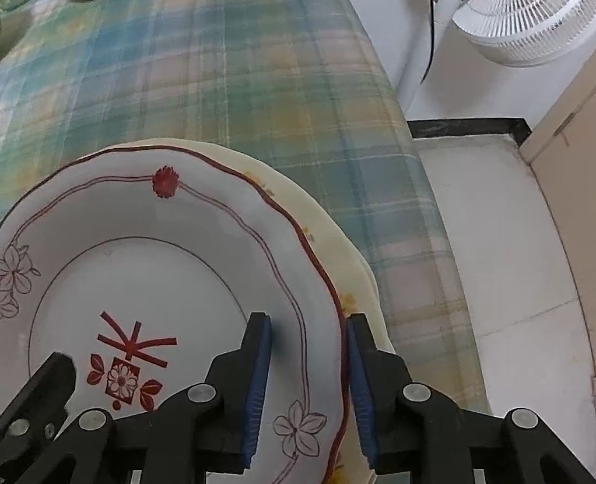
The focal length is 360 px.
- The spot at (209, 283) — depth in centimeters? Number only.
= 14.2
- Can you tell how far the spot at (172, 320) is from the camera in centimeters? Number only.
= 13.9
- From the camera's point of view, is the spot at (557, 164) more than 60 centimeters away? Yes or no?
= yes
